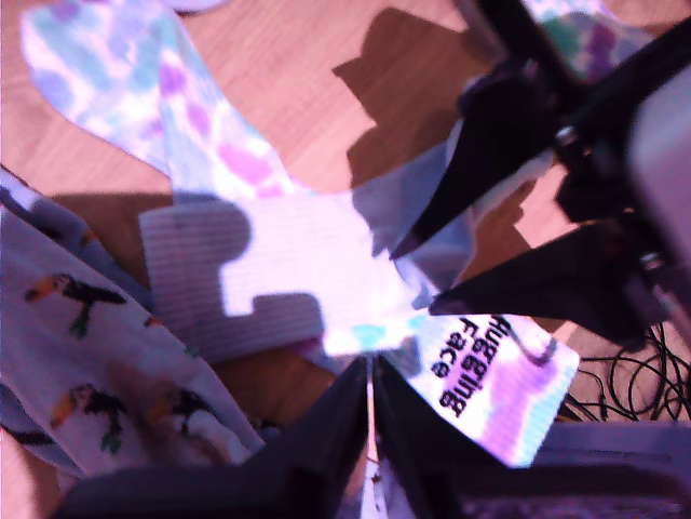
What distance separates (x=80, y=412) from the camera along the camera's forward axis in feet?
0.527

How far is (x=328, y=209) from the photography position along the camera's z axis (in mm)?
240

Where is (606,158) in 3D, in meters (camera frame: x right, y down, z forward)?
(0.076, -0.032, 0.147)

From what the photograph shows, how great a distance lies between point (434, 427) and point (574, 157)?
0.108m

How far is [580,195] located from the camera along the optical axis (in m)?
0.158

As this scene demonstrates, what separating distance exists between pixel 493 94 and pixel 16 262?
0.547 feet

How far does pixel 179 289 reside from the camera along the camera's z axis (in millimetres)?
210

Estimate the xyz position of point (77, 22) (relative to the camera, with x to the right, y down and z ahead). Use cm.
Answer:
(-12.0, -10.6, 21.3)

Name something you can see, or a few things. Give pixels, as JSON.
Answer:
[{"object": "thin slit", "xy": [369, 362]}]

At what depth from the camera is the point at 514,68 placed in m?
0.148

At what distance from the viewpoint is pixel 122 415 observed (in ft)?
0.559

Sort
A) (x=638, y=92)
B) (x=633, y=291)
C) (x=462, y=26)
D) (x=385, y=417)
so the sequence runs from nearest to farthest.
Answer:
(x=385, y=417) → (x=638, y=92) → (x=633, y=291) → (x=462, y=26)

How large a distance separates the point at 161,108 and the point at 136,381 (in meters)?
0.118

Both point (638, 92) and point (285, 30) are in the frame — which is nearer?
point (638, 92)

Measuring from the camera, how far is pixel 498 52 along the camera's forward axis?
16.6cm

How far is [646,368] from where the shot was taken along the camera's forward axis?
3.928ft

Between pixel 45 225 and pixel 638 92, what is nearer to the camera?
pixel 638 92

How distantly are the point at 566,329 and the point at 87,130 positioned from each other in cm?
26.6
